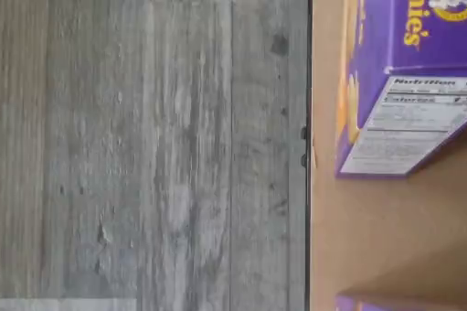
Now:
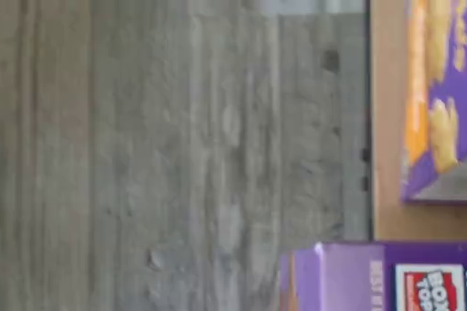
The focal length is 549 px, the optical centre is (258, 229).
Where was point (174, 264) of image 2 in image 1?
[124, 240]
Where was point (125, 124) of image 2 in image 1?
[79, 104]
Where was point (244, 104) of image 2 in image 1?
[195, 86]
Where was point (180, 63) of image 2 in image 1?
[134, 46]
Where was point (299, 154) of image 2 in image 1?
[247, 134]
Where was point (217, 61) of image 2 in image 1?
[170, 44]
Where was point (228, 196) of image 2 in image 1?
[178, 174]
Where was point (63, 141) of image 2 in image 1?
[19, 119]
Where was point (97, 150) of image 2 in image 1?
[51, 128]
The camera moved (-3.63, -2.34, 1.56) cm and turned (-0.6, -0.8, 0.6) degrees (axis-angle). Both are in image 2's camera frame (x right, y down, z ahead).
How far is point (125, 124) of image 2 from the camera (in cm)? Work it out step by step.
Match in image 1: (79, 104)
Lens distortion: small
Corrected for the turn = (79, 104) rotated by (0.6, 0.8, -0.6) degrees = (86, 100)
Shift in x = 86 − 125 = -39 px
Pixels from centre = 86 − 258 = -172 px
Depth = (focal length × move right − pixels from centre × move ahead) ÷ shift = (549 × (-3.63) − (-172) × 1.56) ÷ (-39) = (-1992.87 − (-268.32)) ÷ (-39) = -1724.55 ÷ (-39) = 44.2 cm
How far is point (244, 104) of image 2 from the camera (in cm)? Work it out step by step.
Match in image 1: (195, 86)
Lens distortion: small
Corrected for the turn = (195, 86) rotated by (0.6, 0.8, -0.6) degrees = (201, 81)
Shift in x = 201 − 244 = -43 px
Pixels from centre = 201 − 258 = -57 px
Depth = (focal length × move right − pixels from centre × move ahead) ÷ shift = (549 × (-3.63) − (-57) × 1.56) ÷ (-43) = (-1992.87 − (-88.92)) ÷ (-43) = -1903.95 ÷ (-43) = 44.3 cm
